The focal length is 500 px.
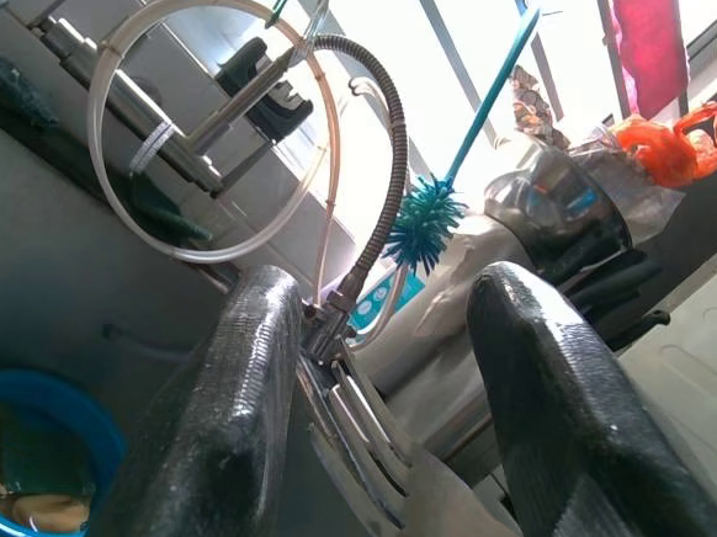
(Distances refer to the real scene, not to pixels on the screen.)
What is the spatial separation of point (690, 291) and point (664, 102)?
0.285 metres

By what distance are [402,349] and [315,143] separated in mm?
251

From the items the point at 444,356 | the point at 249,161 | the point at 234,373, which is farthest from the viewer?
the point at 444,356

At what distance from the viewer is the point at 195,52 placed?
45.3 centimetres

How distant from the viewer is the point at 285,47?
0.453 metres

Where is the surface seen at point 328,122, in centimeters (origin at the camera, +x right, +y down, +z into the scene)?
(-2.9, -13.9, 46.1)

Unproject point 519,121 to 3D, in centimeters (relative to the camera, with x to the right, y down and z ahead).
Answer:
(18.4, -16.9, 55.6)

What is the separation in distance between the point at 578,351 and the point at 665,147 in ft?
1.807

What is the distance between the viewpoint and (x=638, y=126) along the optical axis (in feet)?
1.752

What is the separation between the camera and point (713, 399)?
2.250 feet

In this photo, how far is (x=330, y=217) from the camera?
0.494 metres

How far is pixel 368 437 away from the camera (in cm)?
45.3

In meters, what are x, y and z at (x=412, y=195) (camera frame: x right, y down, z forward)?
(0.047, -0.064, 0.427)

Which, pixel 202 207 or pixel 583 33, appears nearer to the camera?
pixel 202 207

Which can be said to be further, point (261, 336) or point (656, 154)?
point (656, 154)

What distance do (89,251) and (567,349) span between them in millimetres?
442

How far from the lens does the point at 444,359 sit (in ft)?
1.746

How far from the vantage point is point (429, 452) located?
475 mm

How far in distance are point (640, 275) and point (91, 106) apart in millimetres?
517

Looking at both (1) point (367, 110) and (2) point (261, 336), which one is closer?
(2) point (261, 336)

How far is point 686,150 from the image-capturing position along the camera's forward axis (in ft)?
1.651

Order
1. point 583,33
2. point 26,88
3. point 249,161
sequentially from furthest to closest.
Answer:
point 583,33, point 249,161, point 26,88

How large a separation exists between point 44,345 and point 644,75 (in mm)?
812
